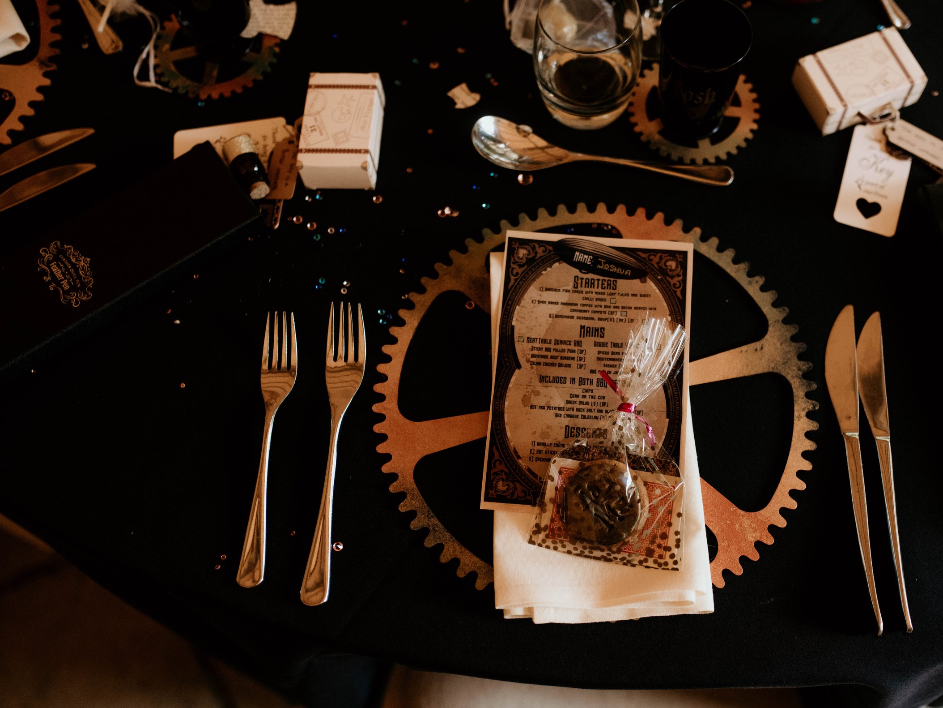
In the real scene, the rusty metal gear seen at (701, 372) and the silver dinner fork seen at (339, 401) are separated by 252 millimetres, point to point.
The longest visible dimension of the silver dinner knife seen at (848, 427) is 228 millimetres.
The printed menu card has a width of 145 millimetres.
